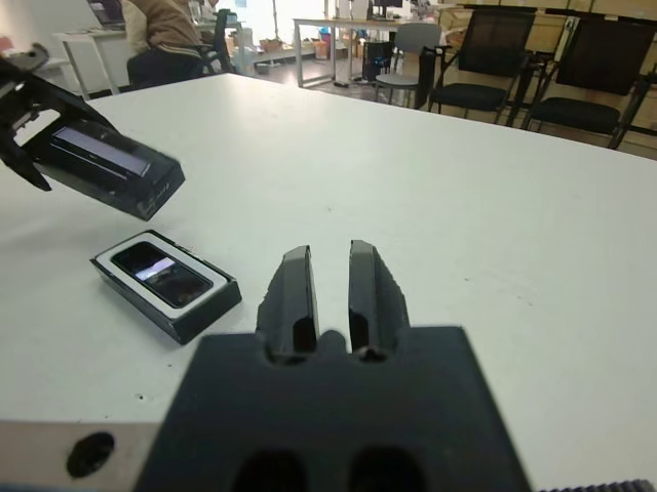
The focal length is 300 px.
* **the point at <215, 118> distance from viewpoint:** 55.4 centimetres.
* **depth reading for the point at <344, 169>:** 39.1 centimetres.
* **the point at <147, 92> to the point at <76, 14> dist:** 297.9 centimetres.
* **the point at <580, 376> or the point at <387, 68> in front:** The point at <580, 376>.
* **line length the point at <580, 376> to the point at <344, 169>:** 31.5 centimetres.
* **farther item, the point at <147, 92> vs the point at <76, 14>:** The point at <76, 14>.
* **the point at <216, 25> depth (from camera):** 241.7 centimetres.
